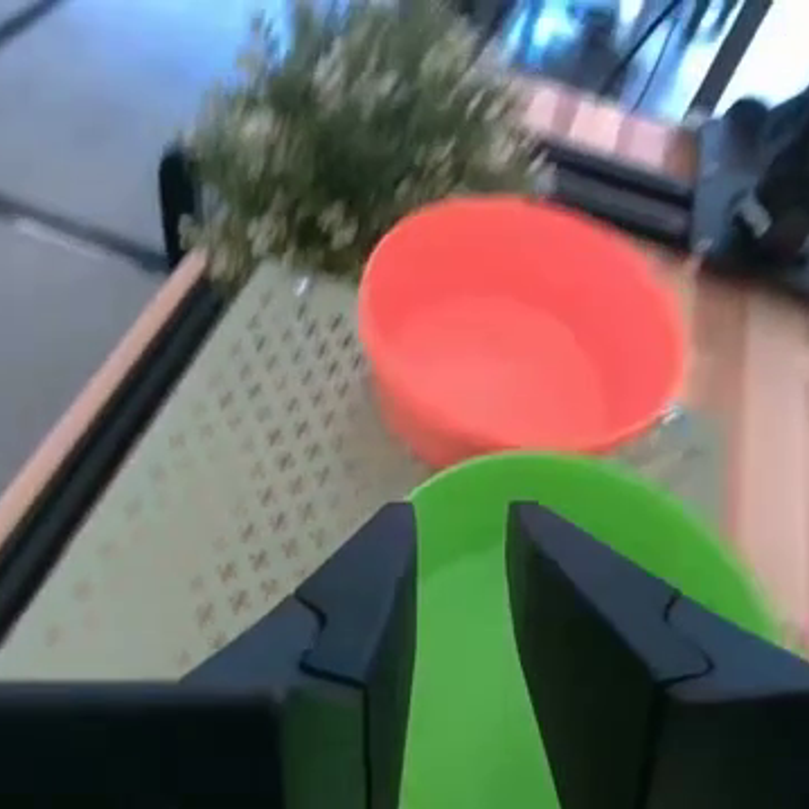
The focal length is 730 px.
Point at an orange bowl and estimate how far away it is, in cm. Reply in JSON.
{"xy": [521, 330], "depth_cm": 30.5}
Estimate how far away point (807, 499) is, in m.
0.455
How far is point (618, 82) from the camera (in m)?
1.834
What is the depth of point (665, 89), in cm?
184.9
